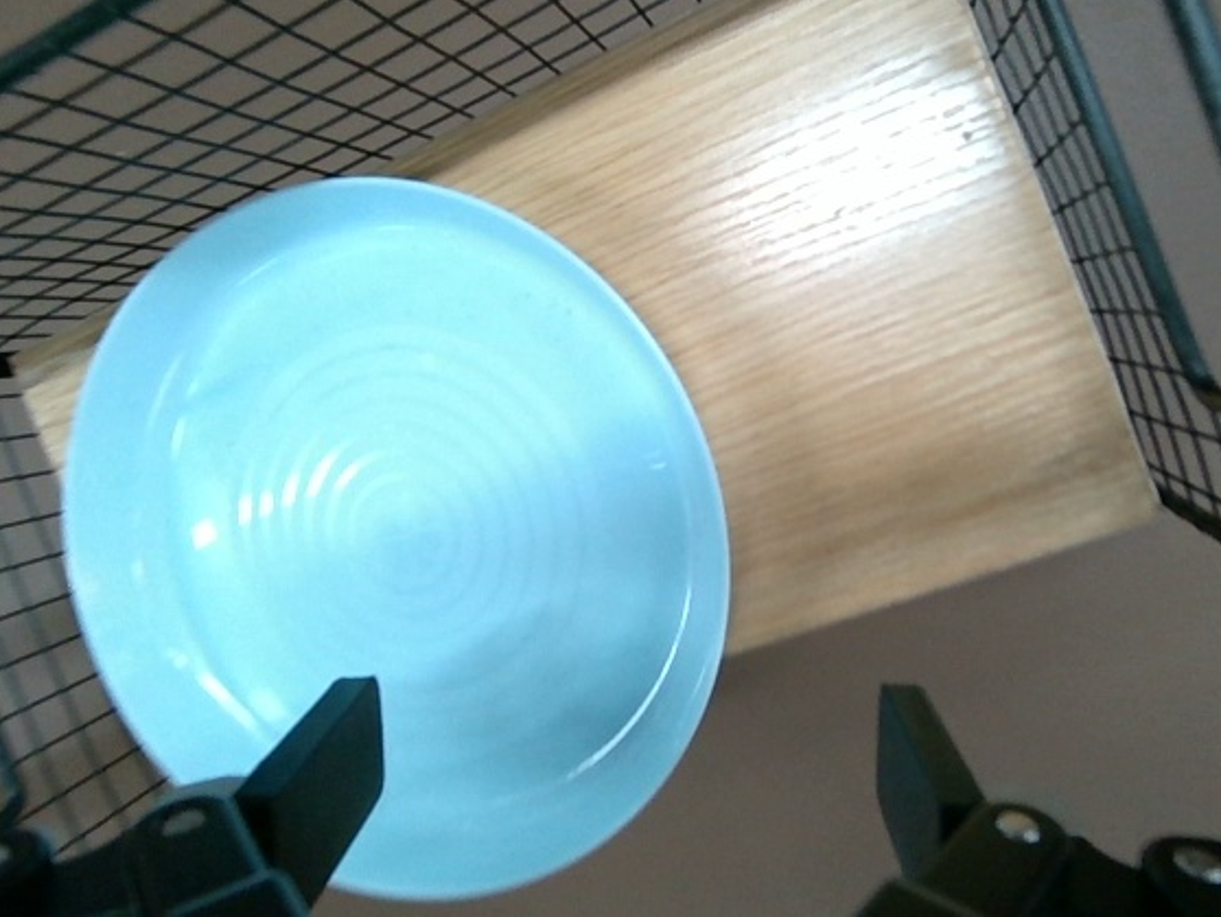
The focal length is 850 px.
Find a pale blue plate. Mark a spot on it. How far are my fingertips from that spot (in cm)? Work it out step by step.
Where the fingertips would meet: pixel (639, 703), depth ≈ 16.4 cm
Pale blue plate: pixel (386, 440), depth ≈ 23.1 cm
Ahead = object depth − fingertip depth = 23.1 − 16.4 = 6.7 cm
Right of the fingertips ≈ -7.4 cm
Down from the fingertips ≈ -4.7 cm
Total distance = √(ahead² + right² + down²) = √(6.7² + (-7.4)² + (-4.7)²) = 11.0 cm
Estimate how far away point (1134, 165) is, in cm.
33.2
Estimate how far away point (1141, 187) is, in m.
0.332
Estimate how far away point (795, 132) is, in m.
0.203
